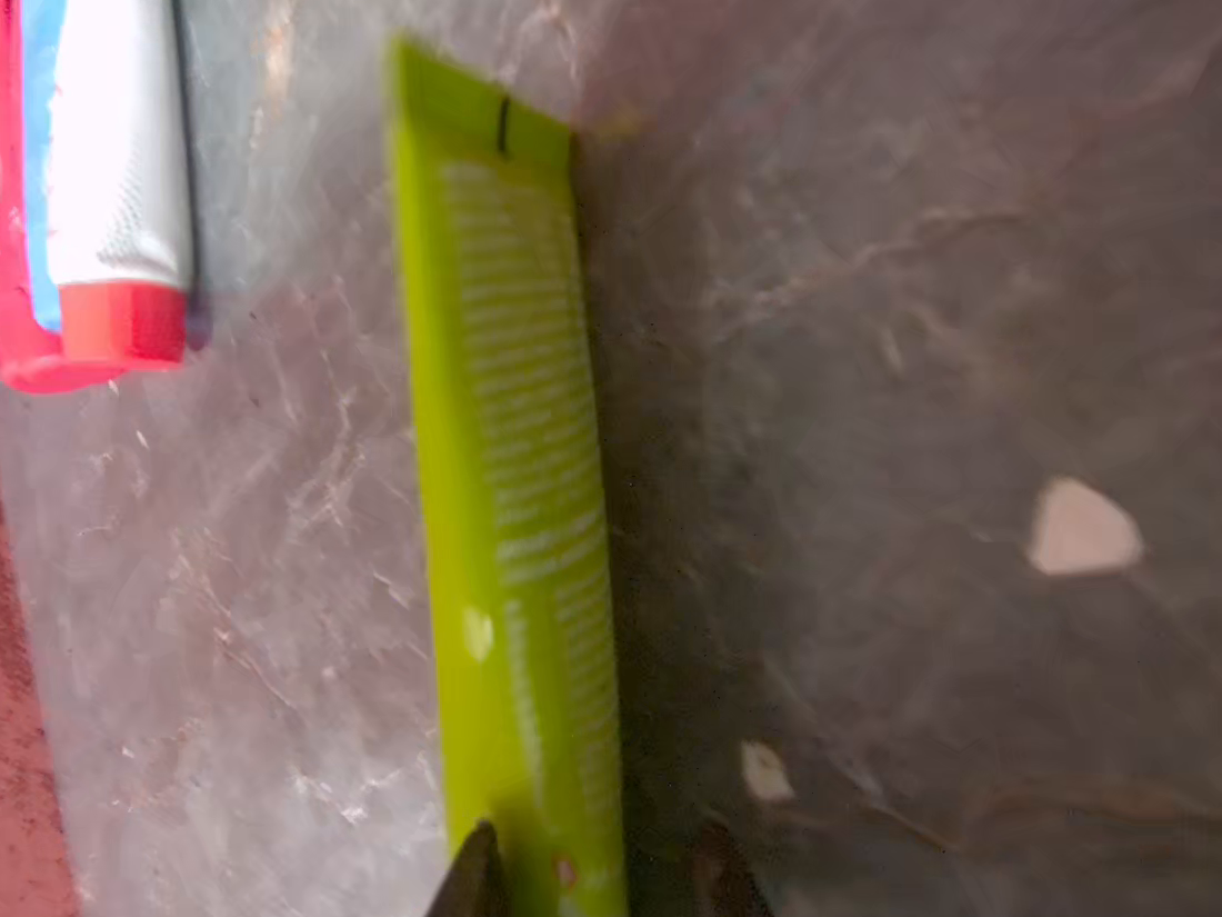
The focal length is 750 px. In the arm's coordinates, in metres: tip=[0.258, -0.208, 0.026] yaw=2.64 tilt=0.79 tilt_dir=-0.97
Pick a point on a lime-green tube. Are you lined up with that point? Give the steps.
Lime-green tube: pixel (519, 469)
Where the gripper would land if lowered straight down: (599, 861)
Error right in the image ≈ -0.004 m
Error up in the image ≈ 0.049 m
Image right, in the arm's axes = (cos(yaw), sin(yaw)) = (cos(2.64), sin(2.64)) = (-0.877, 0.481)
Image up, in the arm's axes = (-sin(yaw), cos(yaw)) = (-0.481, -0.877)
Move = error right * image right + error up * image up = -0.004 * (-0.877, 0.481) + 0.049 * (-0.481, -0.877) = (-0.020, -0.045) m
Goal = tip + move = (0.258, -0.208) + (-0.020, -0.045) = (0.238, -0.253) m
Distance to move = sqrt((-0.020)^2 + (-0.045)^2) = 0.049 m
Lined up (within 0.02 m)? 0.049 >= 0.02, so no
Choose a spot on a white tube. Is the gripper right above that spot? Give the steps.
White tube: pixel (114, 65)
Where the gripper would land if lowered straight down: (599, 861)
Error right in the image ≈ -0.154 m
Error up in the image ≈ 0.122 m
Image right, in the arm's axes = (cos(yaw), sin(yaw)) = (cos(2.64), sin(2.64)) = (-0.877, 0.481)
Image up, in the arm's axes = (-sin(yaw), cos(yaw)) = (-0.481, -0.877)
Move = error right * image right + error up * image up = -0.154 * (-0.877, 0.481) + 0.122 * (-0.481, -0.877) = (0.076, -0.181) m
Goal = tip + move = (0.258, -0.208) + (0.076, -0.181) = (0.334, -0.389) m
Distance to move = sqrt(0.076^2 + (-0.181)^2) = 0.196 m
Lined up (within 0.02 m)? 0.196 >= 0.02, so no
